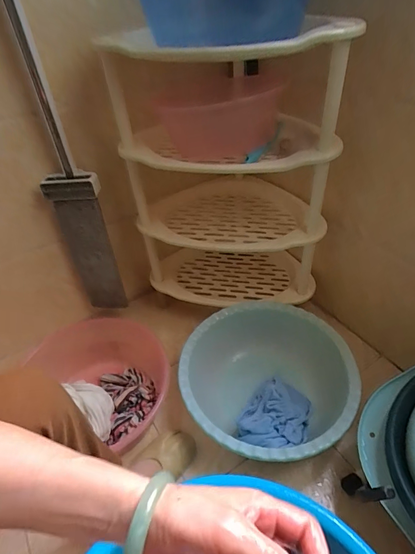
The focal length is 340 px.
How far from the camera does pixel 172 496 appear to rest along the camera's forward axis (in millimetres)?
241

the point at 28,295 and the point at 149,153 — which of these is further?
the point at 28,295

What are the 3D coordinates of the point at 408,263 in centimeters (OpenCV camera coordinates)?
(44.3, -2.9, 76.0)

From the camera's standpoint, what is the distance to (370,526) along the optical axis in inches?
25.20

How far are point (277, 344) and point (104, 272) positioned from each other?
1.618 ft

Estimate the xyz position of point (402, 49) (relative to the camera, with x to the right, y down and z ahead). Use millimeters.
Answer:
(321, -374, 567)

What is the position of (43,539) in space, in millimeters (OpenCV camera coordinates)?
(-296, 474, 623)

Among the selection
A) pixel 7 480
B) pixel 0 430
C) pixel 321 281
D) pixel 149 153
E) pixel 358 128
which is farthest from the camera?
pixel 321 281

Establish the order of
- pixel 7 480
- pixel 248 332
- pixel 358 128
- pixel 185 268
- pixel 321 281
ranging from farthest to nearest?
pixel 185 268 → pixel 321 281 → pixel 248 332 → pixel 358 128 → pixel 7 480

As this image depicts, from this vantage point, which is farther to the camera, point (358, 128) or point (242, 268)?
point (242, 268)

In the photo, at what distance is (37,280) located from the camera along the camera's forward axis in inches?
35.91

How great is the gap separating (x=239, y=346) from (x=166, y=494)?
653 millimetres

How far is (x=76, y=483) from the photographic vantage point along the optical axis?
253 mm

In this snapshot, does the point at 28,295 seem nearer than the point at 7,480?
No

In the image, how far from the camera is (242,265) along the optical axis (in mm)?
1088

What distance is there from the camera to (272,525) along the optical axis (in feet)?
0.803

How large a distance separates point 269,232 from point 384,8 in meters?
0.475

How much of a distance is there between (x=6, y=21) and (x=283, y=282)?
0.845m

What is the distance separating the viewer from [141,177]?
0.977 meters

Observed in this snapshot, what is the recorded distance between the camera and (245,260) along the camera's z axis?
1096 mm

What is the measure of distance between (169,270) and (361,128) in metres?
0.663

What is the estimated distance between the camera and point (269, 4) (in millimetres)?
621

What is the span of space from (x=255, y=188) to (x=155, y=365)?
57.1 cm
